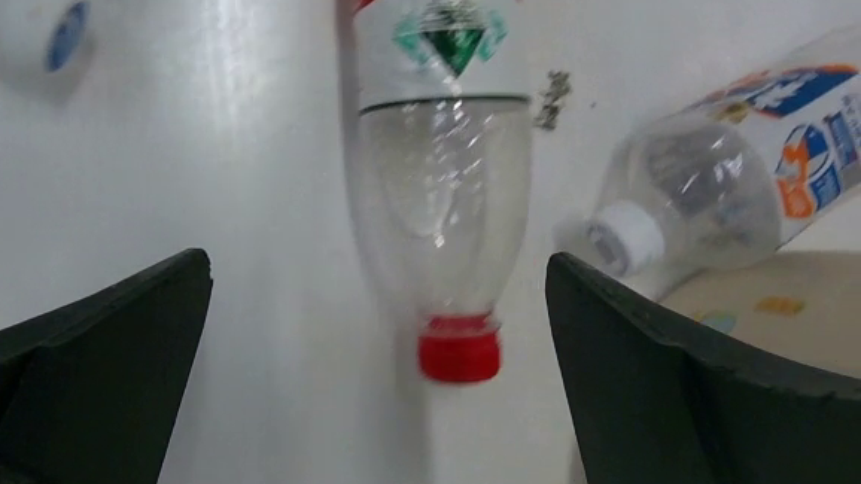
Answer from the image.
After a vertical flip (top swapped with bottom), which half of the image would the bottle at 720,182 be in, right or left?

right

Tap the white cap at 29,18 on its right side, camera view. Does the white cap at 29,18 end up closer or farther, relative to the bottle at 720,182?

farther

